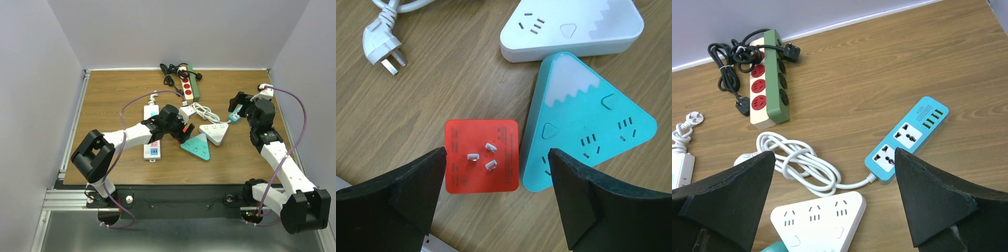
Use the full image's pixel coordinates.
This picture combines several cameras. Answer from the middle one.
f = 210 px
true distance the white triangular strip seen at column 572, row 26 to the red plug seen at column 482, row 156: 15 cm
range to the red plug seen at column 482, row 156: 17 cm
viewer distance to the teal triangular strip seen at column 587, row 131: 20 cm
